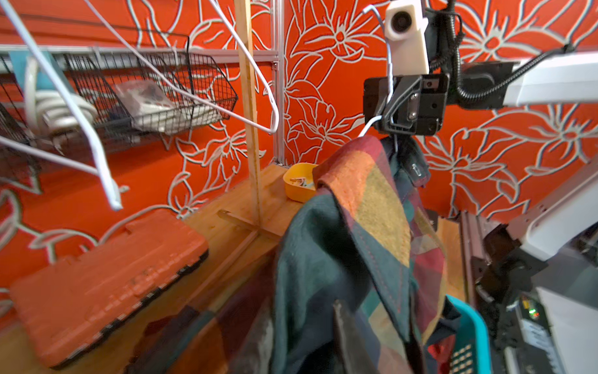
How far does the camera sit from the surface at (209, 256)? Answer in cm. 53.4 cm
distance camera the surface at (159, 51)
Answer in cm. 47.6 cm
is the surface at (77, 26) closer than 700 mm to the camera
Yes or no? yes
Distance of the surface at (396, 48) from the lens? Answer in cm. 25.1 cm
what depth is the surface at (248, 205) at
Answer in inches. 27.9 in
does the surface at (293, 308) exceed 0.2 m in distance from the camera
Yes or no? no
